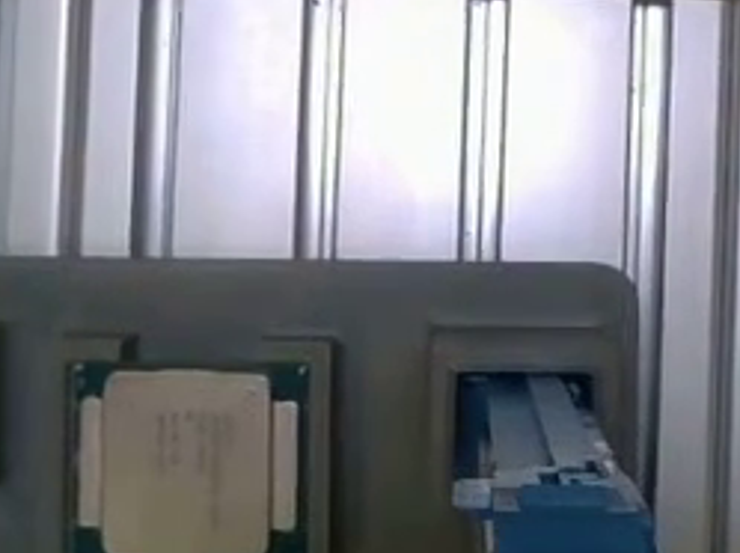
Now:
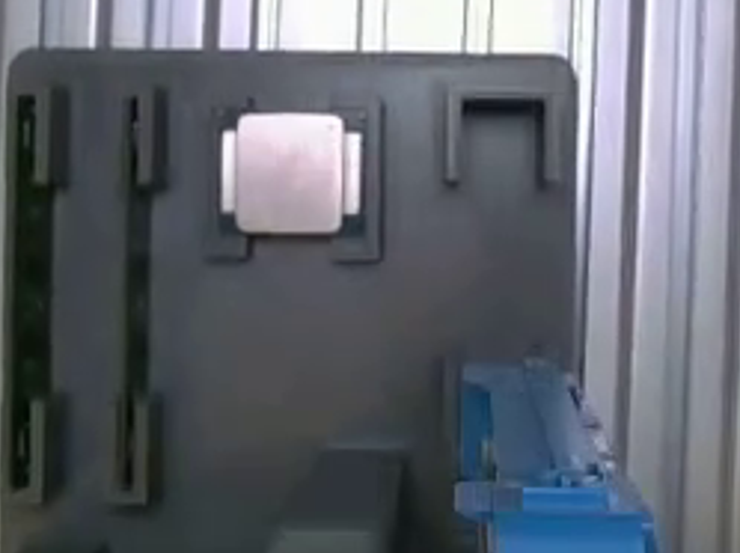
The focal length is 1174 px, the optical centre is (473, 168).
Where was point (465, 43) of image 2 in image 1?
[464, 243]
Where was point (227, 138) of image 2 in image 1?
[89, 409]
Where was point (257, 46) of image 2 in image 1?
[144, 248]
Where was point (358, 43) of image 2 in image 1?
[298, 239]
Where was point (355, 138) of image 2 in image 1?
[289, 409]
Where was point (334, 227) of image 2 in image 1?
[257, 551]
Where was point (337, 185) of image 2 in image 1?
[261, 487]
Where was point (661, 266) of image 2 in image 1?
out of view
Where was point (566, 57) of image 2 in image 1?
[621, 267]
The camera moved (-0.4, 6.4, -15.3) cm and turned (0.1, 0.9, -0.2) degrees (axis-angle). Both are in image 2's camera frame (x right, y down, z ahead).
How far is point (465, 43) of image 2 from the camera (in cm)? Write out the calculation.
Match in image 1: (464, 243)
Lens distortion: small
Corrected for the turn = (464, 243) rotated by (-0.1, -0.9, 0.2) degrees = (445, 245)
Parallax in y = 245 - 43 = 202 px
Pixels from centre = 245 - 168 = 77 px
Depth = (focal length * move down - pixels from centre * move ahead) / parallax = (1174 * 6.4 - 77 * (-15.3)) / 202 = (7513.6 - (-1178.1)) / 202 = 8691.7 / 202 = 43.0 cm
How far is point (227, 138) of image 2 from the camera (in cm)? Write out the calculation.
Match in image 1: (89, 409)
Lens distortion: small
Corrected for the turn = (89, 409) rotated by (-0.1, -0.9, 0.2) degrees = (67, 411)
Parallax in y = 411 - 138 = 273 px
Pixels from centre = 411 - 168 = 243 px
Depth = (focal length * move down - pixels from centre * move ahead) / parallax = (1174 * 6.4 - 243 * (-15.3)) / 273 = (7513.6 - (-3717.9)) / 273 = 11231.5 / 273 = 41.1 cm
